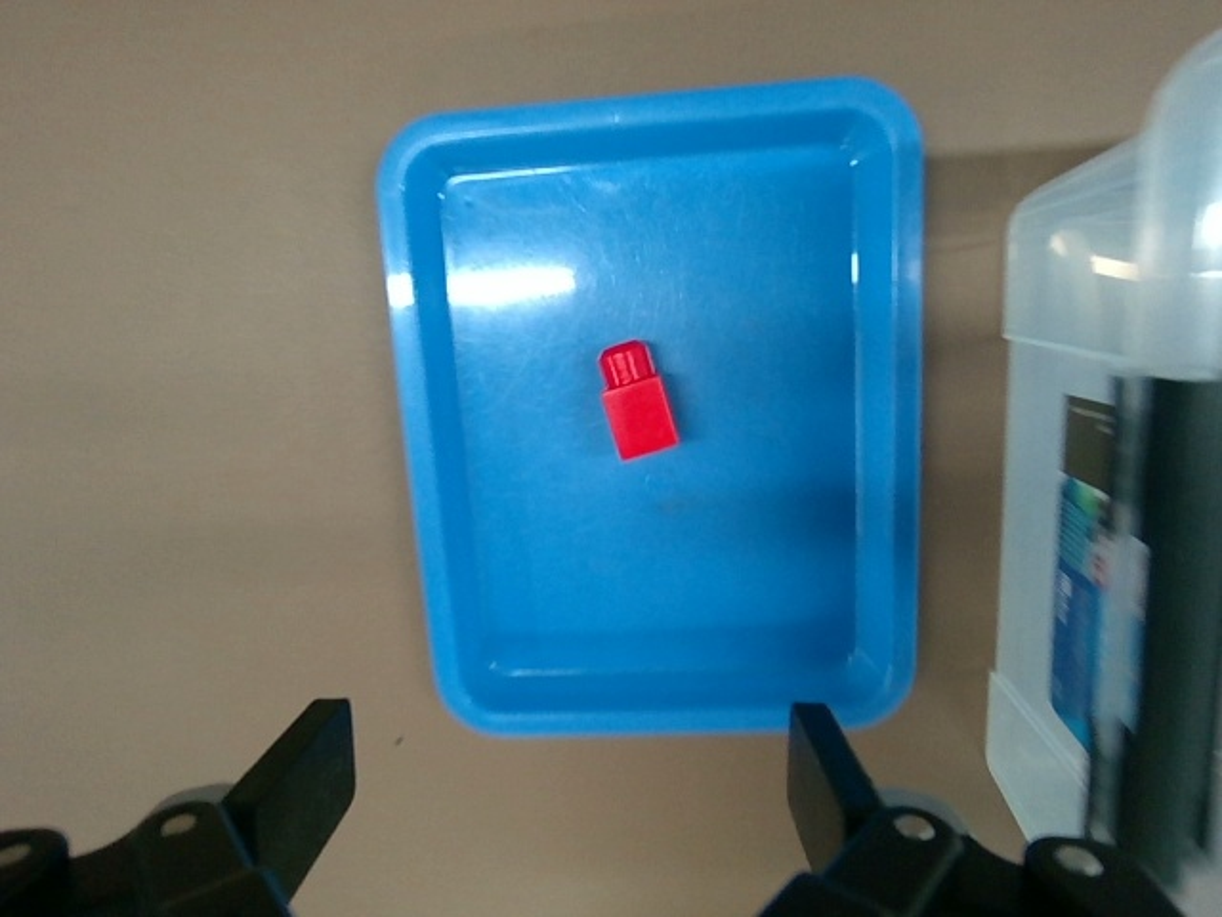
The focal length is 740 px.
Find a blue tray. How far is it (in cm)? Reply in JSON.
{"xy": [573, 631], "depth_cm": 43.1}
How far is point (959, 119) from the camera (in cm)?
36.3
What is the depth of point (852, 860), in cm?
9.7
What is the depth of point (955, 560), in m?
0.409
